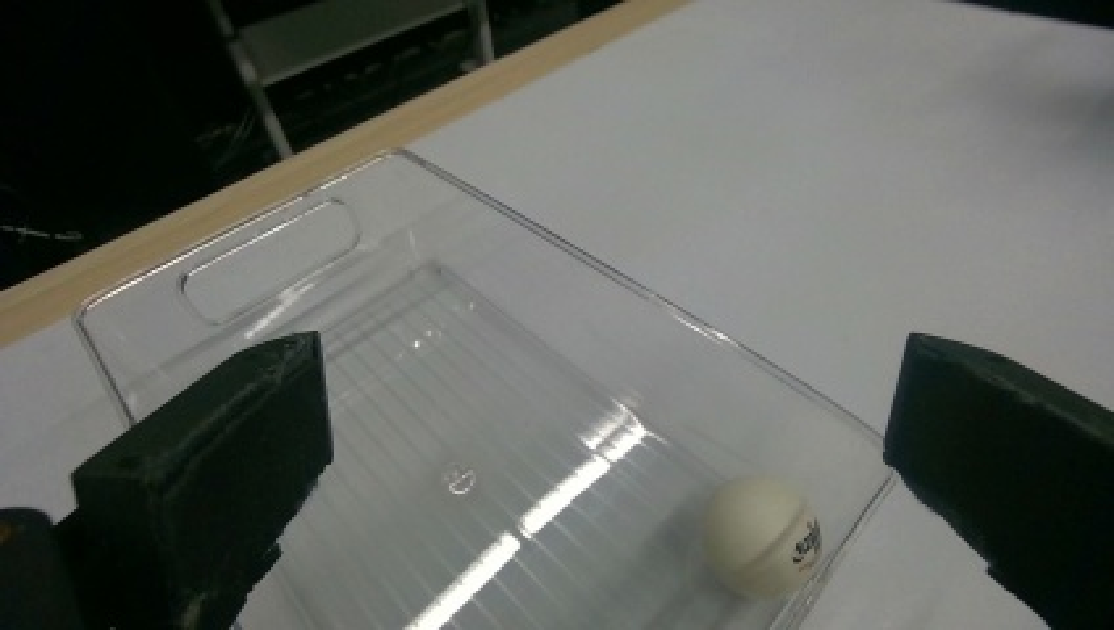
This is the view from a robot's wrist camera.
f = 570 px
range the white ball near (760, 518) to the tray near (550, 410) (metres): 0.112
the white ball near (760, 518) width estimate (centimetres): 3.7
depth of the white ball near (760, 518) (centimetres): 18.5
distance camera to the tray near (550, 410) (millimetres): 271
